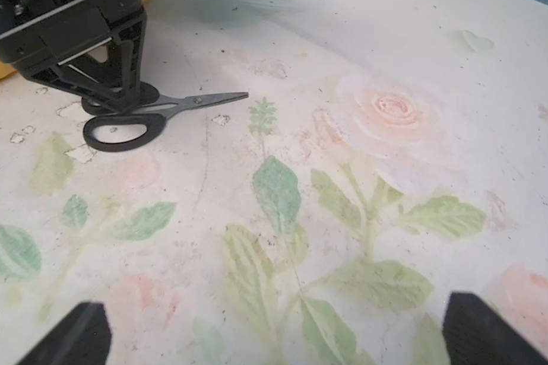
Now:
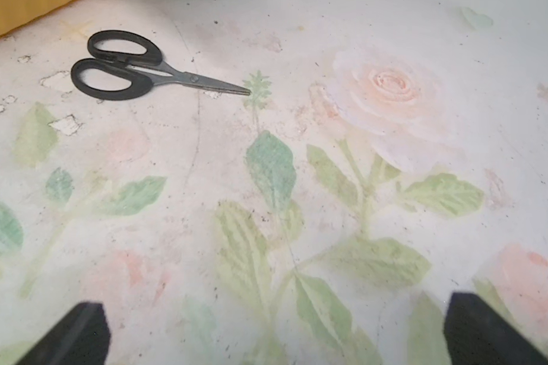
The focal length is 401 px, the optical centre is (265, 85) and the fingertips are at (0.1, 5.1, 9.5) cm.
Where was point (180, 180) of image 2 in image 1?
[189, 206]
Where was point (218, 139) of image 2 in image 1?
[226, 165]
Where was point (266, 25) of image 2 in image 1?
[271, 52]
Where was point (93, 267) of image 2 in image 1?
[107, 291]
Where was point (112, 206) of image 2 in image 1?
[125, 231]
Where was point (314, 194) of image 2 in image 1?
[319, 218]
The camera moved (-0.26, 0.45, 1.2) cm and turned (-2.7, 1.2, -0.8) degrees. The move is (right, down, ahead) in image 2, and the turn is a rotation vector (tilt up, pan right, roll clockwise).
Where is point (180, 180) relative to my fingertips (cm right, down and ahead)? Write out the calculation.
Match in image 1: (189, 206)
Lens distortion: small
Corrected for the turn = (189, 206) rotated by (2.7, -1.2, 0.8) degrees = (180, 185)
Shift in y = 185 − 180 = 5 px, too small to triangulate
Depth by eye ≈ 23.4 cm
Right of the camera ≈ -5.0 cm
Down from the camera ≈ 5.2 cm
From the fingertips = (right, down, depth) − fingertips = (-5.0, 5.2, 23.4) − (0.1, 5.1, 9.5) = (-5.1, 0.1, 13.9) cm
Would the fingertips close on that exact spot? no
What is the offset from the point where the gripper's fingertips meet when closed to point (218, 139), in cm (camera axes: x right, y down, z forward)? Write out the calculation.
Match in image 1: (226, 165)
Lens distortion: small
Corrected for the turn = (226, 165) rotated by (2.7, -1.2, 0.8) degrees = (217, 145)
Shift in y = 145 − 139 = 6 px, too small to triangulate
Depth by eye ≈ 25.9 cm
Right of the camera ≈ -3.0 cm
Down from the camera ≈ 3.3 cm
From the fingertips = (right, down, depth) − fingertips = (-3.0, 3.3, 25.9) − (0.1, 5.1, 9.5) = (-3.1, -1.8, 16.4) cm
Would the fingertips close on that exact spot? no
